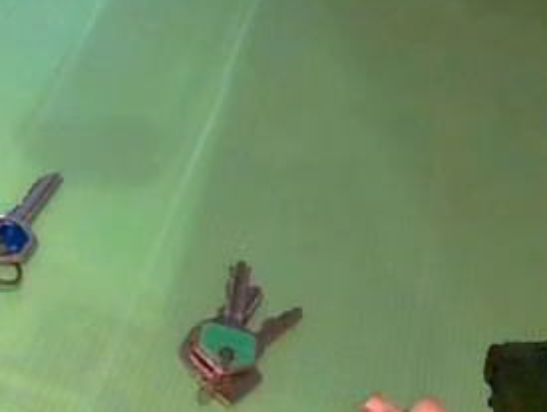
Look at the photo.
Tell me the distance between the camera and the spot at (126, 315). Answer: Roughly 259 millimetres.
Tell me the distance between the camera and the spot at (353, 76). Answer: Roughly 386 millimetres.
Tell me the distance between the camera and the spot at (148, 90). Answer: Roughly 335 millimetres.
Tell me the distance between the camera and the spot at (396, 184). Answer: Roughly 346 millimetres.
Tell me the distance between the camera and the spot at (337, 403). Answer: Roughly 265 millimetres.
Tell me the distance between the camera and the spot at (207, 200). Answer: Roughly 305 millimetres.
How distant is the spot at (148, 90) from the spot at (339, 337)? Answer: The distance is about 130 millimetres.
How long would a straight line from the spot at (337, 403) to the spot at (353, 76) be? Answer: Roughly 173 millimetres in a straight line.
